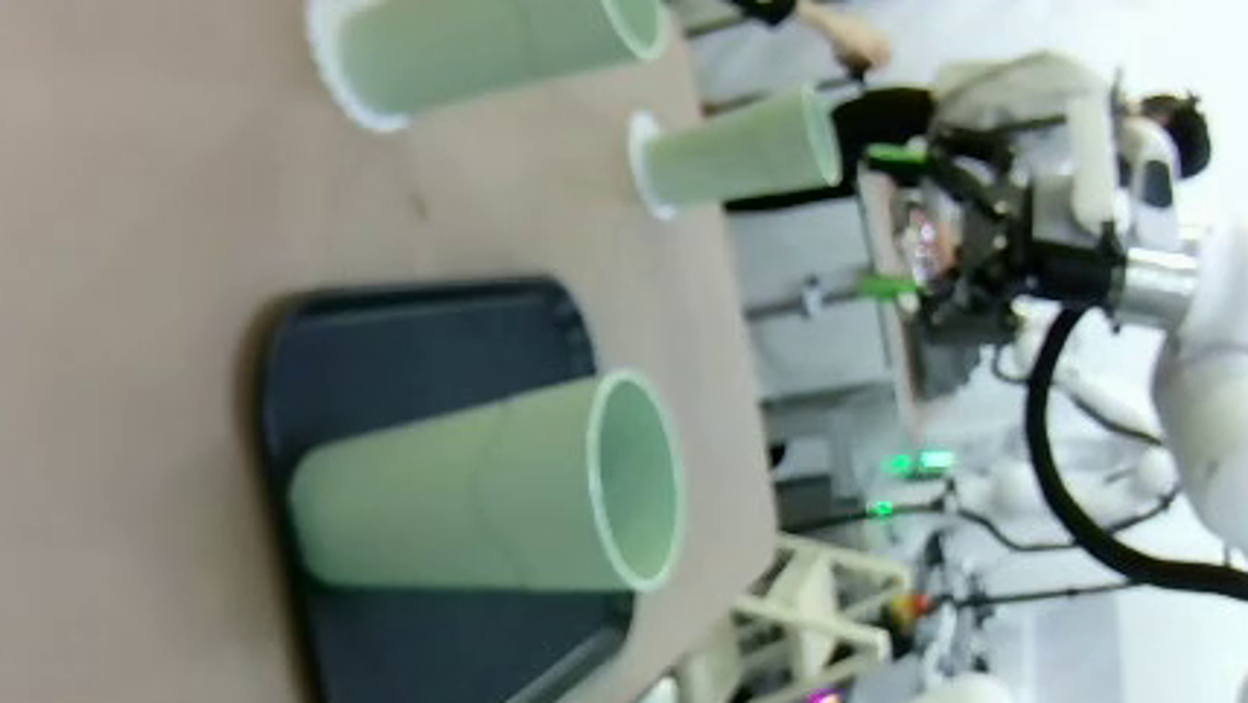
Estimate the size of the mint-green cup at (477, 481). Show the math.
Real size ≈ 17.1 cm
Edges: (293, 481), (680, 481)
Apparent size = 680 - 293 = 387 px
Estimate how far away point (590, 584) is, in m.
0.404
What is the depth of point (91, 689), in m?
0.374
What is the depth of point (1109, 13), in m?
2.370
